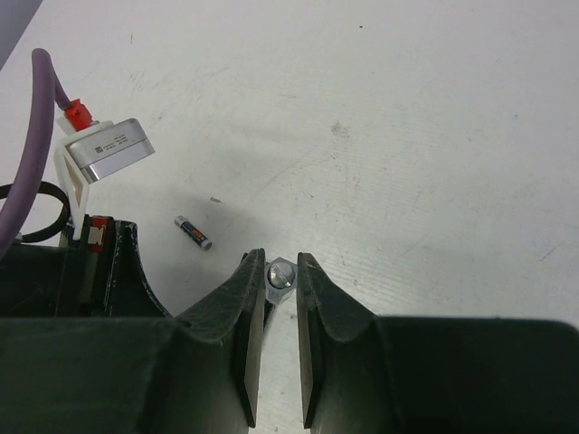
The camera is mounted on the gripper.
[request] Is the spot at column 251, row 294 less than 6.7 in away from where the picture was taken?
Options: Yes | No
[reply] Yes
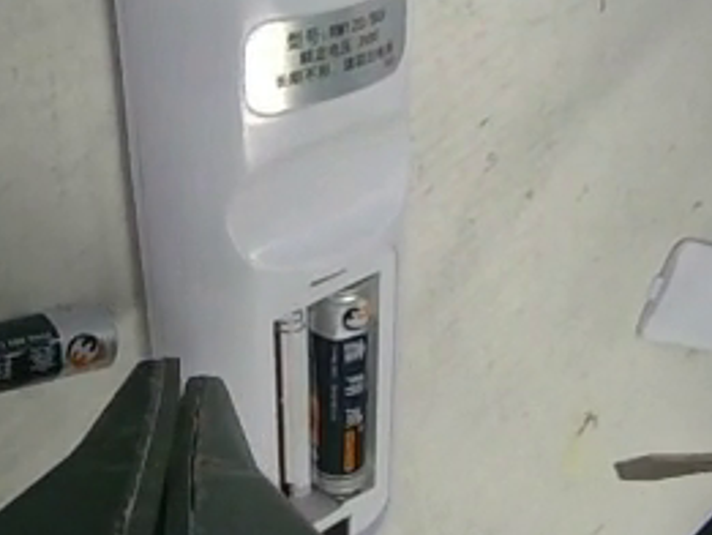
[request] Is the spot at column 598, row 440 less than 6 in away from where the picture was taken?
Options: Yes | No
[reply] No
